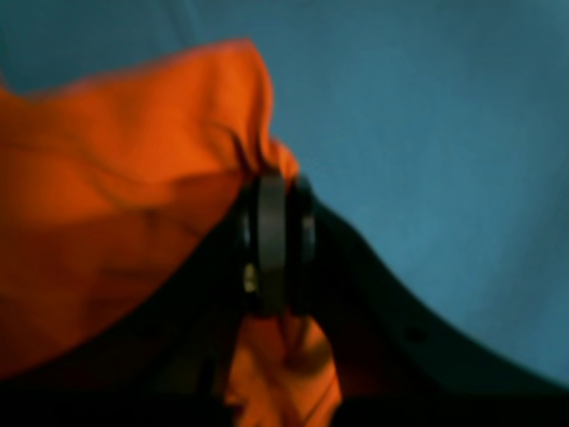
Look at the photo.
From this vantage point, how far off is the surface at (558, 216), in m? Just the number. 0.132
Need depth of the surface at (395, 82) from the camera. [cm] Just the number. 12.5
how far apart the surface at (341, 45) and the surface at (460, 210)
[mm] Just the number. 82
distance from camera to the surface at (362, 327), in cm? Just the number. 6.7
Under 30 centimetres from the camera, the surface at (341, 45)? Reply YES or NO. YES
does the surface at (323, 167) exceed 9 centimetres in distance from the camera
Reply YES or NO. YES
